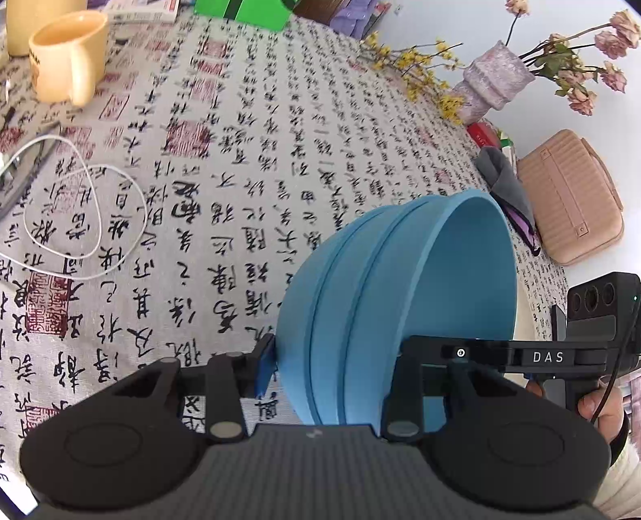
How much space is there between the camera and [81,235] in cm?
17.3

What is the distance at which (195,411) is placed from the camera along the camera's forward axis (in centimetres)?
16.9

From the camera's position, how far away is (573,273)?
62.0 cm

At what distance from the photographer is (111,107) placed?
222mm

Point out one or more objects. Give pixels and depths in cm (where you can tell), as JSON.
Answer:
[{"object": "grey cloth", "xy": [504, 180], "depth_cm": 49.8}, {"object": "pink bag", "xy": [569, 195], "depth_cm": 51.2}, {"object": "yellow mug", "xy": [68, 55]}]

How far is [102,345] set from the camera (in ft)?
0.51

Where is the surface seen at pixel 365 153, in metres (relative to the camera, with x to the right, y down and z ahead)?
(0.057, -0.136, 0.366)

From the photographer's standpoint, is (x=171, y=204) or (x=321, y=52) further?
(x=321, y=52)

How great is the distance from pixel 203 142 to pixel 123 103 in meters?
0.11

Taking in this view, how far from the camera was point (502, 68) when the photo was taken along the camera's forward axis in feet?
1.57

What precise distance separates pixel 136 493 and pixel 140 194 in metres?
0.23

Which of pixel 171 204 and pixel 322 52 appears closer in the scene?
pixel 171 204

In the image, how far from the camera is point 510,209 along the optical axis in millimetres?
512

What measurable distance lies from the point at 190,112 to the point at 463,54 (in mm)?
1305

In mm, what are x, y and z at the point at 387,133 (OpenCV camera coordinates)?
(101, -189, 418)

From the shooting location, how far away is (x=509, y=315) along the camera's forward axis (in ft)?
0.53

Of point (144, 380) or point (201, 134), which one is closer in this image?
point (144, 380)

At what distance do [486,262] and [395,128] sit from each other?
342 mm
